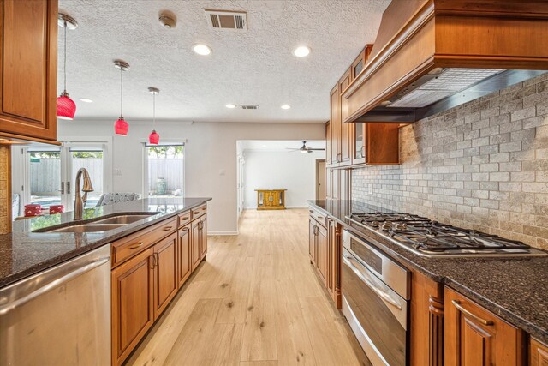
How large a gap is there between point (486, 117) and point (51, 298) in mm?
2349

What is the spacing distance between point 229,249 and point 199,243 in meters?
1.01

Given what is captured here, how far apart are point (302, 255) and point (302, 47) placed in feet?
9.42

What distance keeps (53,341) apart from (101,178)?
16.6 feet

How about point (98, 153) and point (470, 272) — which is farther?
point (98, 153)

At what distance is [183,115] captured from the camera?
454 cm

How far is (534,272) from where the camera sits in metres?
0.83

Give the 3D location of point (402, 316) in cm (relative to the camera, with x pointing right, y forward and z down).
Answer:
(58, 104, 61)

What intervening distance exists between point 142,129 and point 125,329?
460 cm

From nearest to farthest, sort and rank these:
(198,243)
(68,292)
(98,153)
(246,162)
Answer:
(68,292)
(198,243)
(98,153)
(246,162)

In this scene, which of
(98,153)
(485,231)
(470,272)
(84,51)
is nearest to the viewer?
(470,272)

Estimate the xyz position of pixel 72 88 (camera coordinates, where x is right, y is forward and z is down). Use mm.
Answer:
(-2821, 3201, -1318)

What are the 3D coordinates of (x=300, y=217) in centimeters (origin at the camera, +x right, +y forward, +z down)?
(82, 700, 105)

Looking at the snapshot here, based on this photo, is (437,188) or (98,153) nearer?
(437,188)

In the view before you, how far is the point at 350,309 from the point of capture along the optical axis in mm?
1676

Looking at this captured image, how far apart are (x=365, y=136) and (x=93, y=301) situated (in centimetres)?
228

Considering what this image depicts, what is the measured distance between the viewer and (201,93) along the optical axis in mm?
3365

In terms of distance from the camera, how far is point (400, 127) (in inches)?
86.7

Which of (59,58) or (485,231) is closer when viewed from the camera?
(485,231)

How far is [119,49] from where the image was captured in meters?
2.19

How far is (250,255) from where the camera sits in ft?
12.0

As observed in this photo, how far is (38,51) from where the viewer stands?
114 centimetres

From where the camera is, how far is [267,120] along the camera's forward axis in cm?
493
